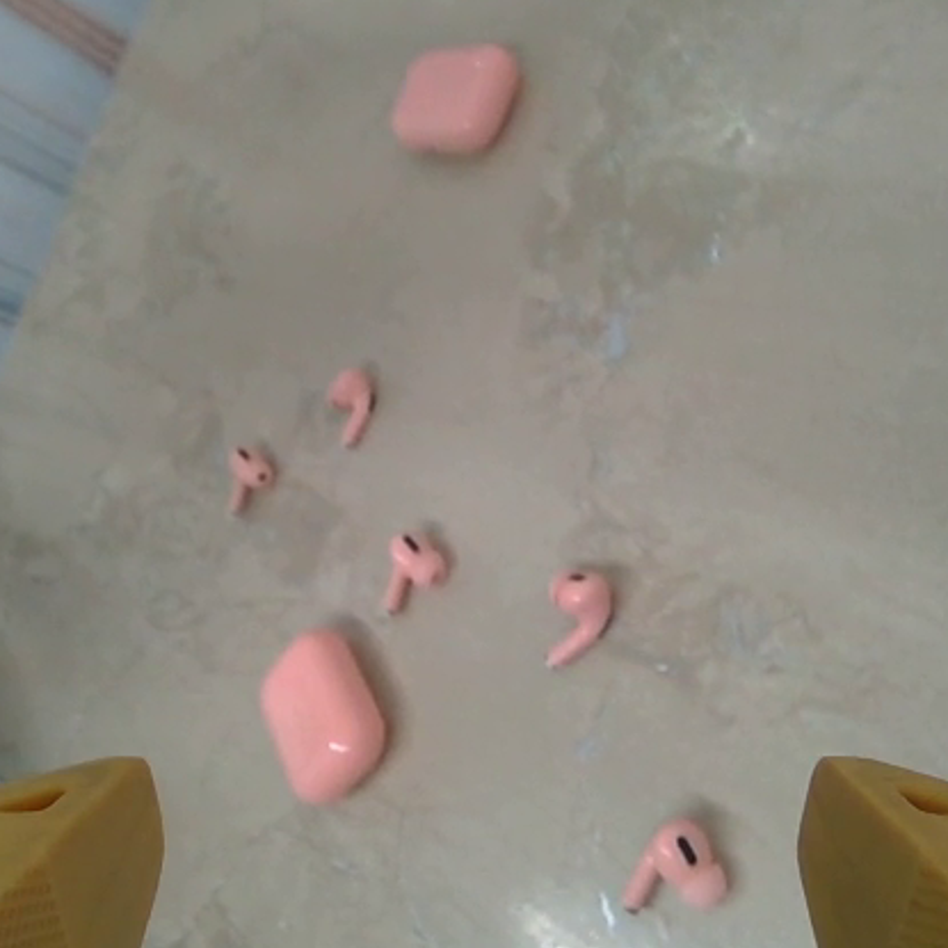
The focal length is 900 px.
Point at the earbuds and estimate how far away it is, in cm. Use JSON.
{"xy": [583, 613], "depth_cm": 27.2}
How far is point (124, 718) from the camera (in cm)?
43.4
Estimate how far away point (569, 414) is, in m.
0.307
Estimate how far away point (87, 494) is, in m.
0.522
